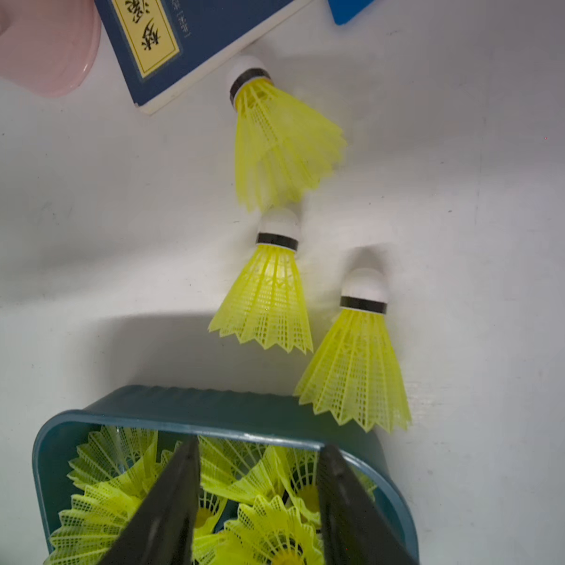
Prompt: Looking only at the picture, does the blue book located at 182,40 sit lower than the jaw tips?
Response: No

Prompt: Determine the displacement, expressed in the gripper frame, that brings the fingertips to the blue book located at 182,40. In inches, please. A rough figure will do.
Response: Left by 2 in, up by 5 in, forward by 7 in

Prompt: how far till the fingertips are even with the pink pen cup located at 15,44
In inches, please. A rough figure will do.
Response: 6 in

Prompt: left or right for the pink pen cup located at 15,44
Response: Left

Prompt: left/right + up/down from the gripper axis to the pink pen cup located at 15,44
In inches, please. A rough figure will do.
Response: Left by 5 in, up by 5 in

